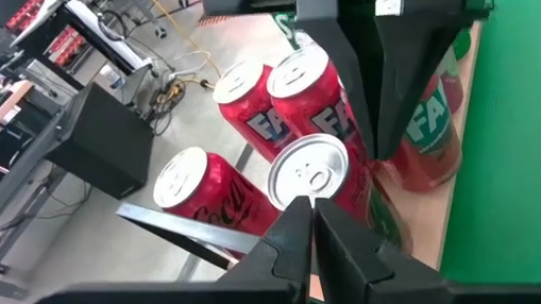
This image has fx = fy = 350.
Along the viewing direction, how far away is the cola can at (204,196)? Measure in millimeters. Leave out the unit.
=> 257
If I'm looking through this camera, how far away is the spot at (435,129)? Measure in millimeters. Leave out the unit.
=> 231
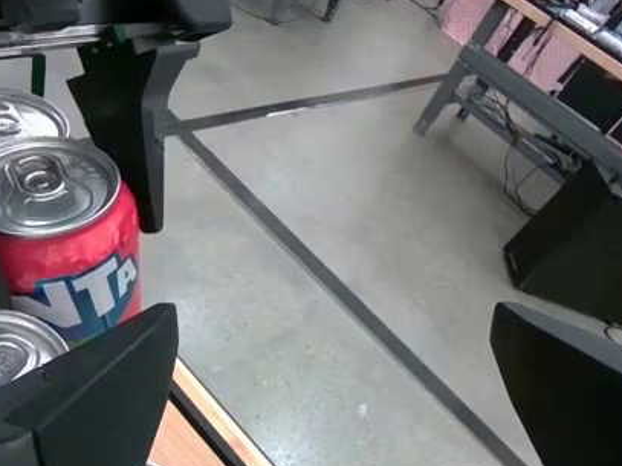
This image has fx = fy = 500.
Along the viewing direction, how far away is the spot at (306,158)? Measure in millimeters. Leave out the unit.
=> 2189
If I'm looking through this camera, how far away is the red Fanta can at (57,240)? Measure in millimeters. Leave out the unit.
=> 163
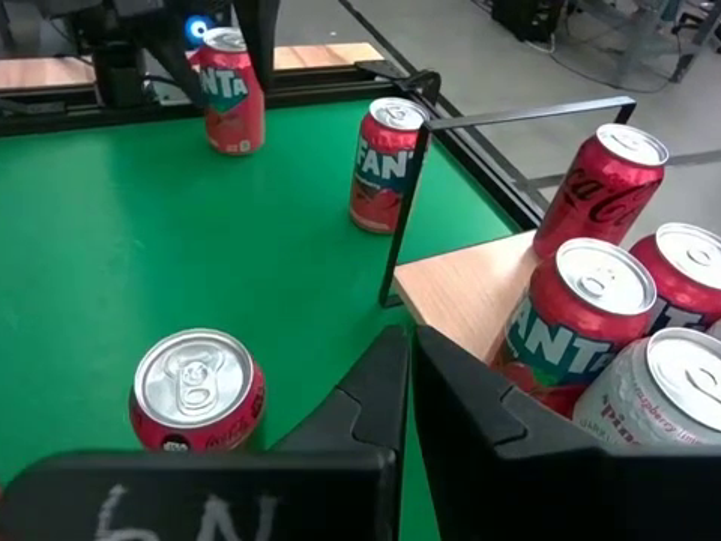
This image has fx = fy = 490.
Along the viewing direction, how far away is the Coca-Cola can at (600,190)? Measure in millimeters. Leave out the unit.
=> 362
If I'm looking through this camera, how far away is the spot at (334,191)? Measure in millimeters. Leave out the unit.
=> 542
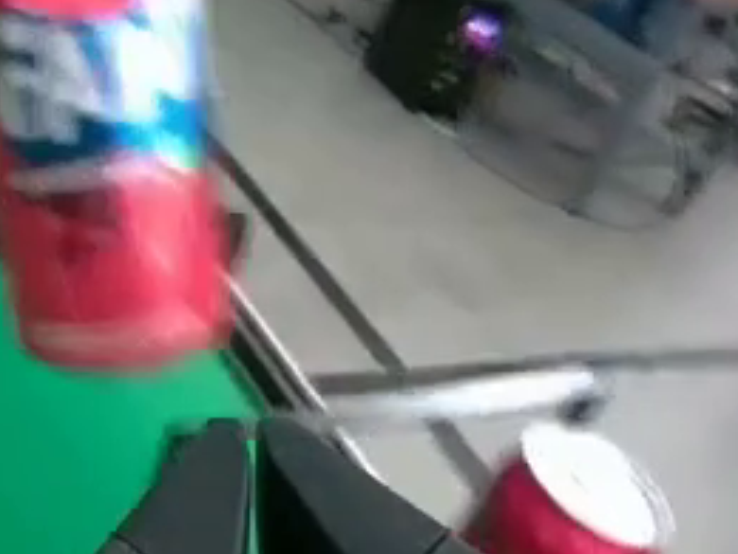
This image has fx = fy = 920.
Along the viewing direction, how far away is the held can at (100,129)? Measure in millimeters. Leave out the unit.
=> 223
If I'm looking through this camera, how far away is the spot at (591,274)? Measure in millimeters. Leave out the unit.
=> 3004
